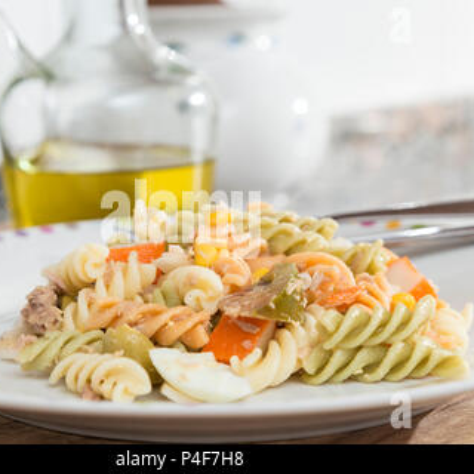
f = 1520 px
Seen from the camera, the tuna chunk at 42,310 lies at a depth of 41.4 centimeters.
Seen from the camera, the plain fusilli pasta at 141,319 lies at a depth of 40.1 centimeters.
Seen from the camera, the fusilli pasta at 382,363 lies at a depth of 38.3 centimeters.
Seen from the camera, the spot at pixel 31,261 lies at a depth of 49.7 centimeters.
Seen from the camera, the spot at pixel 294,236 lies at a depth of 43.2 centimeters.
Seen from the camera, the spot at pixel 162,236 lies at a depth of 44.7 centimeters.
